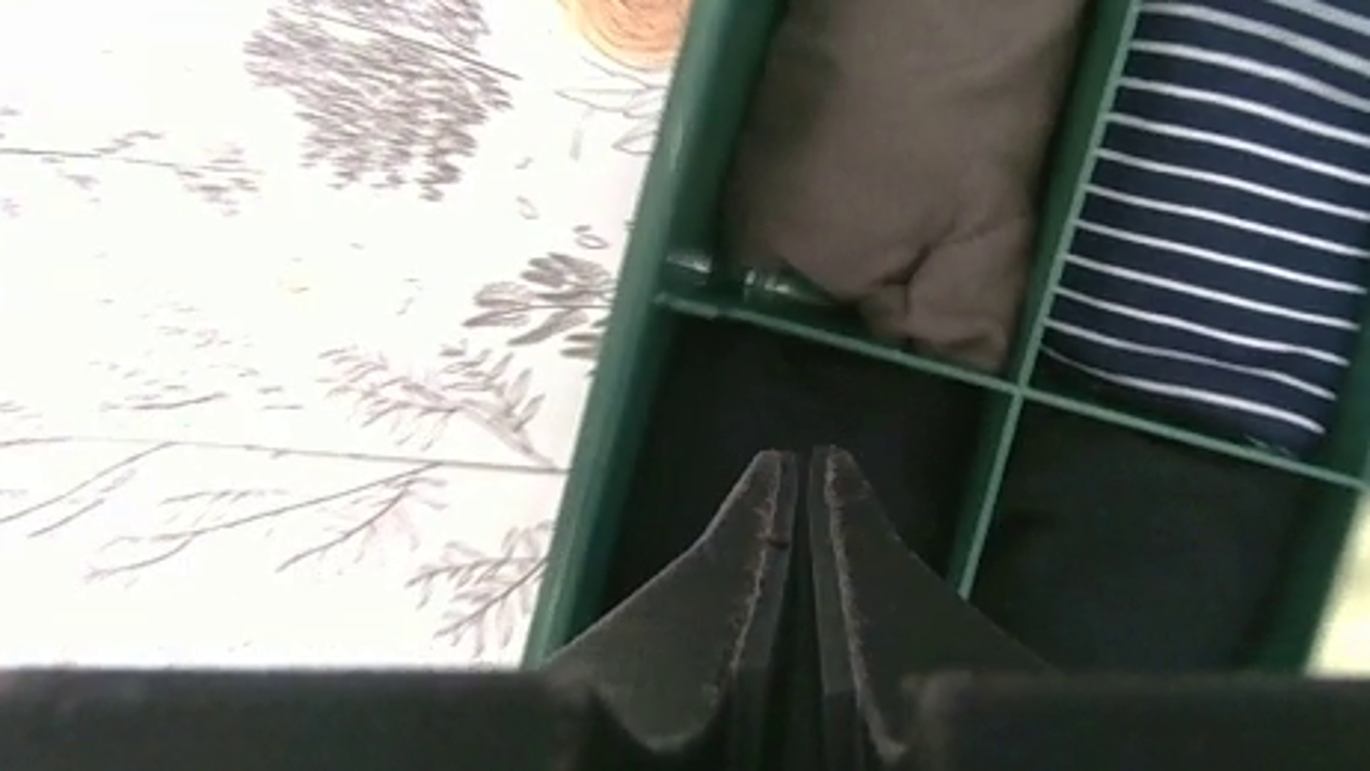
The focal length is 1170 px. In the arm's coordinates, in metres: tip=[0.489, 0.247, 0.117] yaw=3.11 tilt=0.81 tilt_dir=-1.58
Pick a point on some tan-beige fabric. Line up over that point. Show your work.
Tan-beige fabric: pixel (920, 60)
Where the gripper would land: (811, 424)
Error right in the image ≈ 0.018 m
Error up in the image ≈ 0.060 m
Image right, in the arm's axes = (cos(yaw), sin(yaw)) = (cos(3.11), sin(3.11)) = (-1.000, 0.032)
Image up, in the arm's axes = (-sin(yaw), cos(yaw)) = (-0.032, -1.000)
Move = error right × image right + error up × image up = 0.018 × (-1.000, 0.032) + 0.060 × (-0.032, -1.000) = (-0.020, -0.059) m
Target = tip + move = (0.489, 0.247) + (-0.020, -0.059) = (0.469, 0.188) m
Distance to move = √((-0.020)² + (-0.059)²) = 0.062 m
Lined up before moving (within 0.02 m)? 0.062 ≥ 0.02, so no
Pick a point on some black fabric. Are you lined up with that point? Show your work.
Black fabric: pixel (1140, 550)
Where the gripper would land: (811, 424)
Error right in the image ≈ 0.056 m
Error up in the image ≈ -0.022 m
Image right, in the arm's axes = (cos(yaw), sin(yaw)) = (cos(3.11), sin(3.11)) = (-1.000, 0.032)
Image up, in the arm's axes = (-sin(yaw), cos(yaw)) = (-0.032, -1.000)
Move = error right × image right + error up × image up = 0.056 × (-1.000, 0.032) + (-0.022) × (-0.032, -1.000) = (-0.055, 0.024) m
Target = tip + move = (0.489, 0.247) + (-0.055, 0.024) = (0.434, 0.271) m
Distance to move = √((-0.055)² + 0.024²) = 0.060 m
Lined up (within 0.02 m)? 0.060 ≥ 0.02, so no
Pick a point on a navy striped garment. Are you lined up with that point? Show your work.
Navy striped garment: pixel (1211, 292)
Where the gripper would land: (811, 424)
Error right in the image ≈ 0.067 m
Error up in the image ≈ 0.022 m
Image right, in the arm's axes = (cos(yaw), sin(yaw)) = (cos(3.11), sin(3.11)) = (-1.000, 0.032)
Image up, in the arm's axes = (-sin(yaw), cos(yaw)) = (-0.032, -1.000)
Move = error right × image right + error up × image up = 0.067 × (-1.000, 0.032) + 0.022 × (-0.032, -1.000) = (-0.068, -0.020) m
Target = tip + move = (0.489, 0.247) + (-0.068, -0.020) = (0.421, 0.227) m
Distance to move = √((-0.068)² + (-0.020)²) = 0.071 m
Lined up (within 0.02 m)? 0.071 ≥ 0.02, so no
